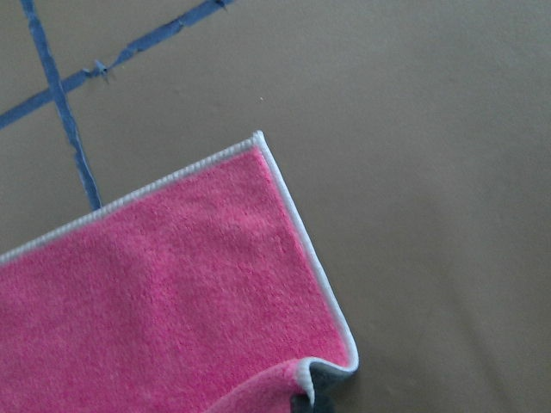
I want to know how far point 81,263 is from point 237,57. Report lengths in cm.
16.9 centimetres.
Find the distance between point 109,213 and the camera. Report lengths in cm.
26.2 centimetres.
Is point 27,72 set back farther from the camera than point 287,279? (yes/no)
Yes.
Find the distance between point 248,367 and point 109,213. Report lengths in cm.
13.2 centimetres.
I'd like the distance from the camera to point 248,367. Report lengths in cm.
22.8 centimetres.
